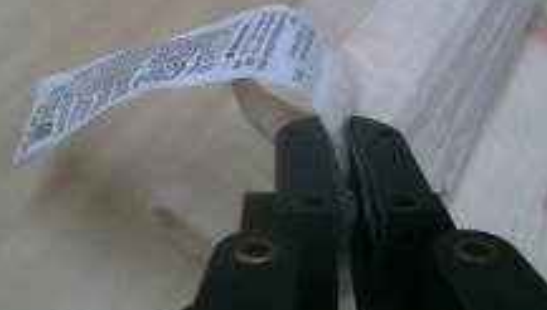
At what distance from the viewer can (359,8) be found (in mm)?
216

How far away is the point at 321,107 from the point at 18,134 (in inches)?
4.23

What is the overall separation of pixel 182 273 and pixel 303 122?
0.071 meters

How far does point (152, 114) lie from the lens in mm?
182

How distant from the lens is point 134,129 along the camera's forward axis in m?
0.178

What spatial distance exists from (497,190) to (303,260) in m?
0.132

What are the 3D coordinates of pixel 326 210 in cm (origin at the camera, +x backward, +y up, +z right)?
(-7.8, -0.8, 0.8)

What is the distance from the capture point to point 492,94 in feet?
0.689

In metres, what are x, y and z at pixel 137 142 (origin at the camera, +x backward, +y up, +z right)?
(-0.176, 0.004, -0.043)

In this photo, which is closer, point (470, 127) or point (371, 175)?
point (371, 175)

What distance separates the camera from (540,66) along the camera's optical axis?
0.732ft

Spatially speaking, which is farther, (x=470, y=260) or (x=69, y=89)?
(x=69, y=89)

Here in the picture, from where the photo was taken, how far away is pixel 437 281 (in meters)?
0.069

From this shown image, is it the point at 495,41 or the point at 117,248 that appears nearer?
the point at 117,248

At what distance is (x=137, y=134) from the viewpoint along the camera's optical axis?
0.580 feet

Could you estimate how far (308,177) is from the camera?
86 mm

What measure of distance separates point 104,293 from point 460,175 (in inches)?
4.70
